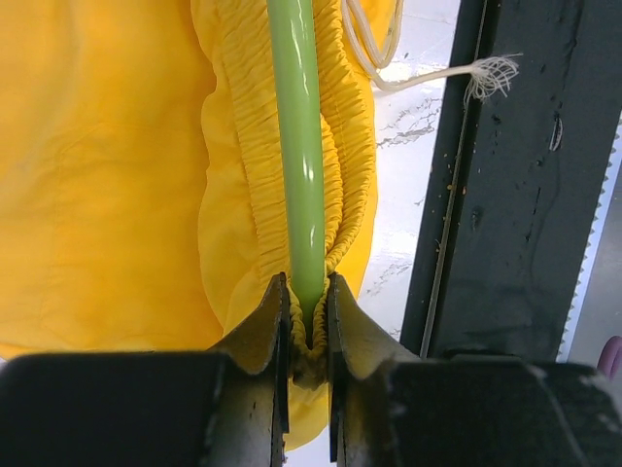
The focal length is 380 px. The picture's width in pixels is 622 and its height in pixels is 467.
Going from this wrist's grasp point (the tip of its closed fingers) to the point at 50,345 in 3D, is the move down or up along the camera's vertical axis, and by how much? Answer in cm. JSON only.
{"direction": "down", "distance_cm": 5.0}

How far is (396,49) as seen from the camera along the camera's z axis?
25.7 cm

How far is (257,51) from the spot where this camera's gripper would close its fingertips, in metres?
0.10

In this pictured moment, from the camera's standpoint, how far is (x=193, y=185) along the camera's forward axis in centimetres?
24.7

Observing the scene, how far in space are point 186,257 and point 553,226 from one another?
0.919 feet

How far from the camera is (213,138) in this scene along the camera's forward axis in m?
0.21

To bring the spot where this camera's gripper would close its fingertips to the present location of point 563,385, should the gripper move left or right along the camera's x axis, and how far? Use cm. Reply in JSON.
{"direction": "right", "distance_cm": 2.3}

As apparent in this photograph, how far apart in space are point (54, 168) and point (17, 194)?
0.03 meters

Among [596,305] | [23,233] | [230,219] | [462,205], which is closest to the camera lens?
[230,219]

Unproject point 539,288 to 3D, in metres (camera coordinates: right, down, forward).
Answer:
(0.185, 0.044, 0.312)

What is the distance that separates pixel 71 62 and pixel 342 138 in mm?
179

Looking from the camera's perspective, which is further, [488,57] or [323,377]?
[488,57]

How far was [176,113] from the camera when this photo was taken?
238 mm

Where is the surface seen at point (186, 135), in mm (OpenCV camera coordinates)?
(-83, -63, 242)

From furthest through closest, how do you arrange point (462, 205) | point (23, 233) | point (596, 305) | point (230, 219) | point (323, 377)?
point (596, 305), point (462, 205), point (23, 233), point (230, 219), point (323, 377)

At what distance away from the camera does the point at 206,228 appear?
0.22m

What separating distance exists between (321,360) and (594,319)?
12.78 inches

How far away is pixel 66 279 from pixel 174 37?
0.535 ft

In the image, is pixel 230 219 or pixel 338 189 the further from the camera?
pixel 230 219

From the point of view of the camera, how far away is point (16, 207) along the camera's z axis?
8.88 inches

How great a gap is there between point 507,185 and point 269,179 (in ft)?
0.69

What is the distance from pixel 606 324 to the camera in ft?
1.09

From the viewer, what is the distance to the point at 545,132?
28.3 centimetres

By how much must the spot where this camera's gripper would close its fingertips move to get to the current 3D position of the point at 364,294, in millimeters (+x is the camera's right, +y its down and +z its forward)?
(39, 28, 147)

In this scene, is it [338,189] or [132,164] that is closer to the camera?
[338,189]

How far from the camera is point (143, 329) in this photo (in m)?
0.24

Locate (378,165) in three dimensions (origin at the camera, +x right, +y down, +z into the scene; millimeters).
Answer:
(45, -50, 275)
